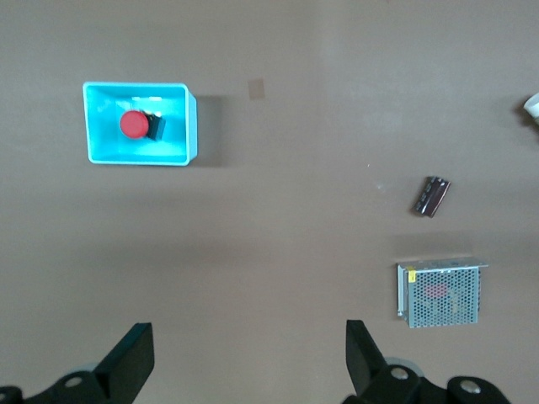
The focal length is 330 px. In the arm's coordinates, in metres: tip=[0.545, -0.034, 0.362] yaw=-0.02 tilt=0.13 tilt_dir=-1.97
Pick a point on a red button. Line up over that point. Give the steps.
Red button: at (133, 122)
Where the gripper would land: (276, 196)
Error right in the image ≈ -0.188 m
Error up in the image ≈ 0.118 m
Image right, in the arm's axes = (cos(yaw), sin(yaw)) = (cos(-0.02), sin(-0.02)) = (1.000, -0.020)
Image up, in the arm's axes = (-sin(yaw), cos(yaw)) = (0.020, 1.000)
Move = error right × image right + error up × image up = -0.188 × (1.000, -0.020) + 0.118 × (0.020, 1.000) = (-0.186, 0.122) m
Target = tip + move = (0.545, -0.034) + (-0.186, 0.122) = (0.359, 0.088) m
Length of the move = √((-0.186)² + 0.122²) = 0.222 m
Lined up before the move (within 0.02 m)? 0.222 ≥ 0.02, so no
